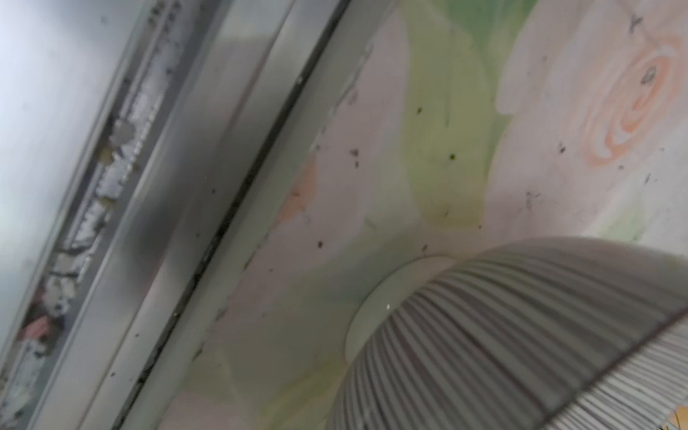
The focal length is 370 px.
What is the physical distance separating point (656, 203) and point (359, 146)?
0.570 feet

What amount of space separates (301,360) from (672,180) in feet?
0.615

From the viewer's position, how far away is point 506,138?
109 mm

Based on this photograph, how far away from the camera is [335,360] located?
0.383 ft

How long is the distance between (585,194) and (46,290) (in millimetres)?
169

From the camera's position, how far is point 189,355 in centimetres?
8.8

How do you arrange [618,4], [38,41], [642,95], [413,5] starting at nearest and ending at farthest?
[38,41] → [413,5] → [618,4] → [642,95]

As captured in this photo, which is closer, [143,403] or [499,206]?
[143,403]

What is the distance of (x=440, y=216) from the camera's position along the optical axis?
0.111 m

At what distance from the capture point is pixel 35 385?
0.248ft

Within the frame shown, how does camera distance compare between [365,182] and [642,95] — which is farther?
[642,95]

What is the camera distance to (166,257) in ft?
0.259

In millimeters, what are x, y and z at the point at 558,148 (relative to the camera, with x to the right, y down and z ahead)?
(68, -19, 124)

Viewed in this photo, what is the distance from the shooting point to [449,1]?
0.269 feet

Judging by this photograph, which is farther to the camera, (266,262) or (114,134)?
(266,262)

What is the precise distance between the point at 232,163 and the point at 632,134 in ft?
0.471

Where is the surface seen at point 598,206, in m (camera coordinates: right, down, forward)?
(0.103, -0.002, 0.156)

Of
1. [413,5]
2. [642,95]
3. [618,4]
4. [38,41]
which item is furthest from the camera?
[642,95]

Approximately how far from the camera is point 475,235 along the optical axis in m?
0.123

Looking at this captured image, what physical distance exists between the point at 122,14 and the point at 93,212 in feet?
0.107

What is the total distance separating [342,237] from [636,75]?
10.9 cm

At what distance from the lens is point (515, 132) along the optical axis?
0.361 feet

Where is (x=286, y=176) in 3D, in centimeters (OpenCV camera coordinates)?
(-1.3, -0.7, 8.2)
